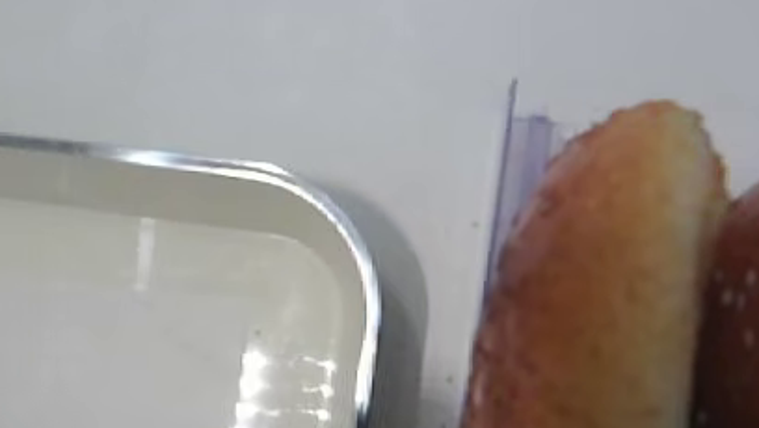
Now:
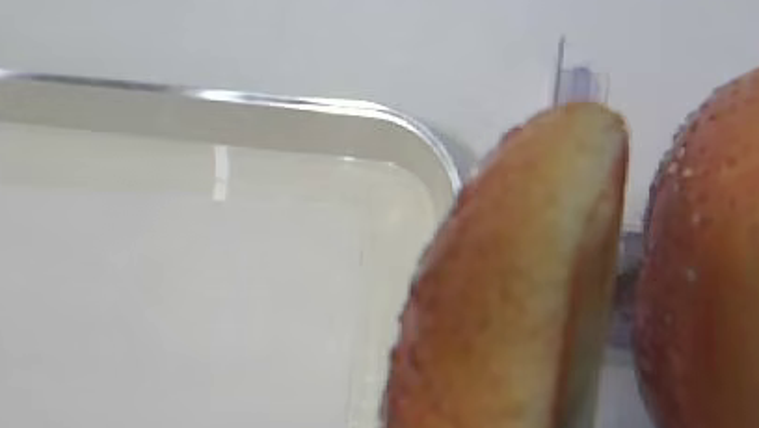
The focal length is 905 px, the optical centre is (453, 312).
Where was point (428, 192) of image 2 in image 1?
[335, 280]
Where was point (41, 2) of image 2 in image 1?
out of view
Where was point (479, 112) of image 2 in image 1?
[405, 170]
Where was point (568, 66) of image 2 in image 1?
[521, 113]
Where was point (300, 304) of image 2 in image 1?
[158, 426]
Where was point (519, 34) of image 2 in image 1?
[460, 68]
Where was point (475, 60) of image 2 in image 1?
[401, 101]
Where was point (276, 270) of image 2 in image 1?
[125, 380]
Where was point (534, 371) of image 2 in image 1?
moved
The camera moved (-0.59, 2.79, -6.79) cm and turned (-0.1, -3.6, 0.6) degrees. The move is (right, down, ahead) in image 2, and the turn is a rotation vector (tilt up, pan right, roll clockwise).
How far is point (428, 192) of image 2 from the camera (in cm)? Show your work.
Match in image 1: (335, 280)
Lens distortion: small
With the camera's turn undone = (335, 280) rotated by (0.1, 3.6, -0.6) degrees = (392, 280)
Disparity in y = 280 - 192 = 88 px
Pixels from centre = 280 - 312 = -32 px
Depth = (focal length * move down - pixels from centre * move ahead) / disparity = (905 * 2.79 - (-32) * (-6.79)) / 88 = (2524.95 - 217.28) / 88 = 2307.67 / 88 = 26.2 cm
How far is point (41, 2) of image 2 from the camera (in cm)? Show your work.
Match in image 1: out of view, so can't triangulate
Depth by eye ~ 29.1 cm
